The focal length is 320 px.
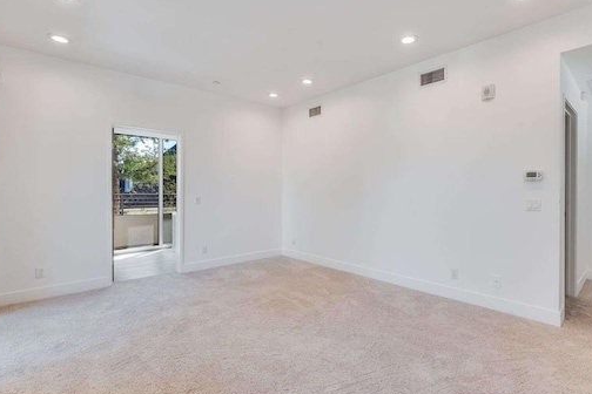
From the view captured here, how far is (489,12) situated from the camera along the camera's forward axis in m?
2.69

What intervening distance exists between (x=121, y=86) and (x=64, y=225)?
1.96m

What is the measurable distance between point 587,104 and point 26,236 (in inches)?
292

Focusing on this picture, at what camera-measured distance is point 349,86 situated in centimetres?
484

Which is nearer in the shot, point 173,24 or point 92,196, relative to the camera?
point 173,24

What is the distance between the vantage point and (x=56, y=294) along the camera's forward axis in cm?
415

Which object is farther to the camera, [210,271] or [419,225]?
[210,271]

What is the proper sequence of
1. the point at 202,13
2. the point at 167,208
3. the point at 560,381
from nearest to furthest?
the point at 560,381 → the point at 202,13 → the point at 167,208

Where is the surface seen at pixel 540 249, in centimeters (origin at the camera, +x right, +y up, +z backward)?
(236, -50, -286)

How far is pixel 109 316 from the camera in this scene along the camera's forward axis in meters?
3.46

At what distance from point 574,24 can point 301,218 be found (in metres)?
4.47

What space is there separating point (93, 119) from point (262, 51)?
2.43 meters

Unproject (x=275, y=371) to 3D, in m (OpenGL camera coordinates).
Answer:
(-0.13, -1.23, -2.31)

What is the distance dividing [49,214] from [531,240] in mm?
5379

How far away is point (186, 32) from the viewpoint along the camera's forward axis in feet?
10.9

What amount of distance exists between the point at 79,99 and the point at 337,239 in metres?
4.00

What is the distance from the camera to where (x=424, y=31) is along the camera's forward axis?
10.1ft

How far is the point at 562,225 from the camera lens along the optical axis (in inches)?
109

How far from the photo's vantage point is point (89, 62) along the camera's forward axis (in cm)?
427

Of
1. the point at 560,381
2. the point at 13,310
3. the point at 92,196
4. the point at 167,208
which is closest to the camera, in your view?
the point at 560,381

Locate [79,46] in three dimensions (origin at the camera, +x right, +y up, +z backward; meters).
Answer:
(-2.38, 1.68, -3.75)

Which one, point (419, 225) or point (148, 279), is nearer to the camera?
point (419, 225)

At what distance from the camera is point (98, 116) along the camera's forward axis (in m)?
4.43
